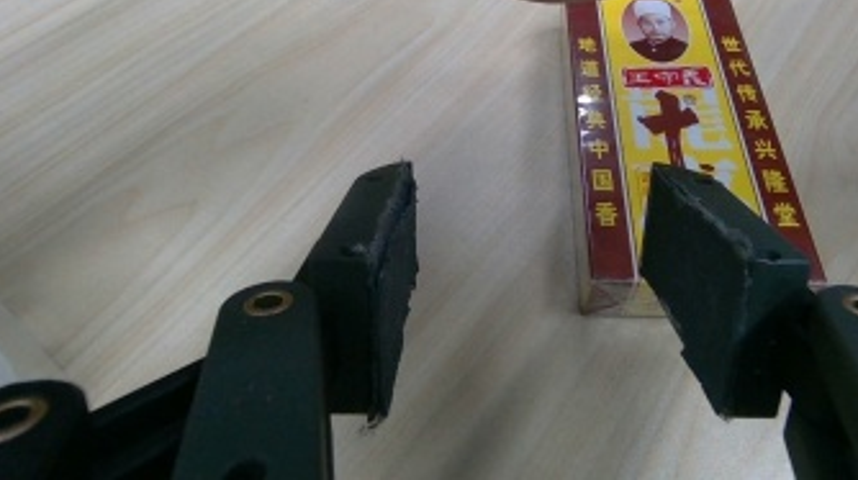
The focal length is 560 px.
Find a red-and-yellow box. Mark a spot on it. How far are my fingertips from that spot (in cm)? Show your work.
Where the fingertips would meet: at (530, 209), depth ≈ 11.4 cm
Red-and-yellow box: at (666, 93), depth ≈ 17.1 cm
Forward = object depth − fingertip depth = 17.1 − 11.4 = 5.7 cm
Right of the fingertips ≈ 4.7 cm
Down from the fingertips ≈ -3.2 cm
Distance = √(forward² + right² + down²) = √(5.7² + 4.7² + (-3.2)²) = 8.1 cm
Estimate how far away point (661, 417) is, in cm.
14.4
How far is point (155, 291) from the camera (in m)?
0.167
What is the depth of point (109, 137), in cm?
20.1
